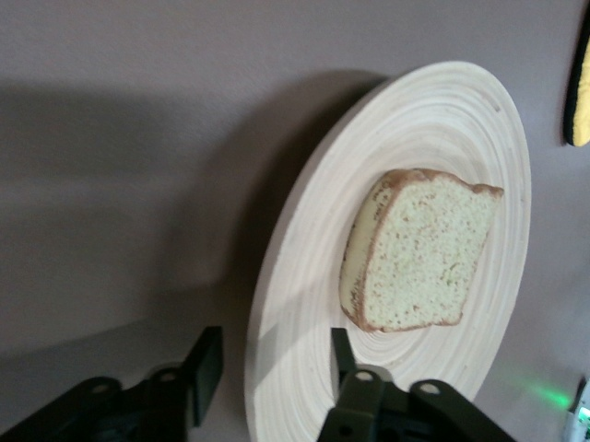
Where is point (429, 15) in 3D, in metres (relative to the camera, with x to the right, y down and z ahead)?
(0.094, -0.150, 0.252)

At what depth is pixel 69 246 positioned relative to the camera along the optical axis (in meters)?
0.137

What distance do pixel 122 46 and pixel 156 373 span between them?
4.75 inches

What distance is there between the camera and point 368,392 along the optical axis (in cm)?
10.7

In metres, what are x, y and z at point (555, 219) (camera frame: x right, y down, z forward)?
(0.387, -0.008, 0.532)

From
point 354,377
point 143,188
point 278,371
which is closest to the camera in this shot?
point 354,377

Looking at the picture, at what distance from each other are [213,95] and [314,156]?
0.054m

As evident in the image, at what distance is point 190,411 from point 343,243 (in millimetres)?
128

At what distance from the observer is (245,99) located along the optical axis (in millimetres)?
173

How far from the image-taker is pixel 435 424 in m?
0.096

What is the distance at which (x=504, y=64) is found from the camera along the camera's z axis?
339 millimetres

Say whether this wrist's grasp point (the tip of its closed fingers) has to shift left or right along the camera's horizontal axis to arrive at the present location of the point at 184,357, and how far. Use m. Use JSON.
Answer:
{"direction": "left", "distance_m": 0.046}

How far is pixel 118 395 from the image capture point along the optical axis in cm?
10.9

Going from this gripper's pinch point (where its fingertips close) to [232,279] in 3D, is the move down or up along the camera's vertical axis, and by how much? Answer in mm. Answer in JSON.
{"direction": "up", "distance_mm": 34}

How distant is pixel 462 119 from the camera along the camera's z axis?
9.36 inches

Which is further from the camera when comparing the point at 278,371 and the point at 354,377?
the point at 278,371

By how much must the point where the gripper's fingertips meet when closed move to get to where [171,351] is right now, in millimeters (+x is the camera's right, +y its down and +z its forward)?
(-51, -1, 8)

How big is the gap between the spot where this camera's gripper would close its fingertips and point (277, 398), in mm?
33

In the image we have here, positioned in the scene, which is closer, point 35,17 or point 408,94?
point 35,17

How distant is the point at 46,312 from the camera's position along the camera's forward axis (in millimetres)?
136

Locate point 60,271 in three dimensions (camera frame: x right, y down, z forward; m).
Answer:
(-0.091, 0.018, 0.136)

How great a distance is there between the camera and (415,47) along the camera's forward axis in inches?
9.83

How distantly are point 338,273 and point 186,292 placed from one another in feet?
0.298

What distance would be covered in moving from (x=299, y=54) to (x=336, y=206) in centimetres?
8.3

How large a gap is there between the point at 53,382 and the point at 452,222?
0.241 meters

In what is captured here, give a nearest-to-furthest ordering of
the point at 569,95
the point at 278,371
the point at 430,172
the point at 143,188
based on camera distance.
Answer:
1. the point at 143,188
2. the point at 278,371
3. the point at 430,172
4. the point at 569,95

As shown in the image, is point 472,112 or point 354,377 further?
point 472,112
